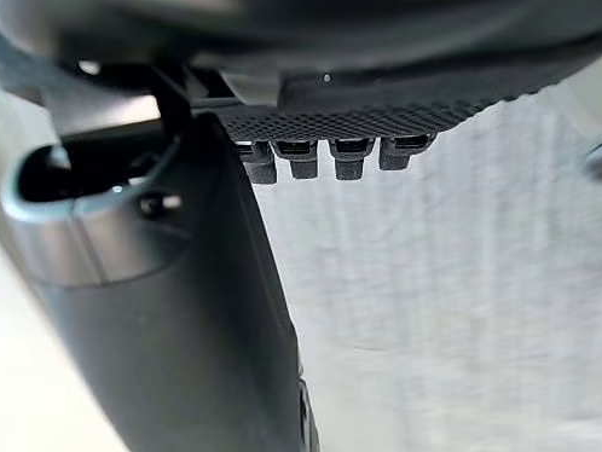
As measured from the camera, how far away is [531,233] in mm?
634

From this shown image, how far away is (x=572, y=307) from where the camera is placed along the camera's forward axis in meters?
0.65

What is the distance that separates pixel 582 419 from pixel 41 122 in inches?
60.24

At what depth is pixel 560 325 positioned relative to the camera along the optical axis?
2.211 feet

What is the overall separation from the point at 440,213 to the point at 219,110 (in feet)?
2.23

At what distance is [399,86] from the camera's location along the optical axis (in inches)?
2.46

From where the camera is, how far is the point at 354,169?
150 mm

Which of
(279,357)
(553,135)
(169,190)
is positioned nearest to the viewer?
(169,190)

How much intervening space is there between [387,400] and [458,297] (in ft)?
1.34

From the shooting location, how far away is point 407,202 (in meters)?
0.71

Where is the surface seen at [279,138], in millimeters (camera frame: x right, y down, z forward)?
(-6, -24, 101)

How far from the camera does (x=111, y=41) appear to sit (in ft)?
0.16

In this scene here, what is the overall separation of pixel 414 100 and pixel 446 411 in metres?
1.03

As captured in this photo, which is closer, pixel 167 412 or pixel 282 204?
pixel 167 412

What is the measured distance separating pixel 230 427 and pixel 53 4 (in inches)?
2.62

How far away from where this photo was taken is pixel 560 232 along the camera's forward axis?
24.03 inches

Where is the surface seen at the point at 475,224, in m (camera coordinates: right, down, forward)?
(0.331, -0.003, 0.672)

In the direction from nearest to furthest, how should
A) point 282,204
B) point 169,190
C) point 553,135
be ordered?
point 169,190 → point 553,135 → point 282,204

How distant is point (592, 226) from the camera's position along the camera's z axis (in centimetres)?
58.5

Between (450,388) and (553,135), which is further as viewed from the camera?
(450,388)

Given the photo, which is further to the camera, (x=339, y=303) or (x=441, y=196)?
(x=339, y=303)

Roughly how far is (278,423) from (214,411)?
1.6 centimetres

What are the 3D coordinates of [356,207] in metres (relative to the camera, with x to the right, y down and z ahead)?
(0.117, -0.039, 0.770)
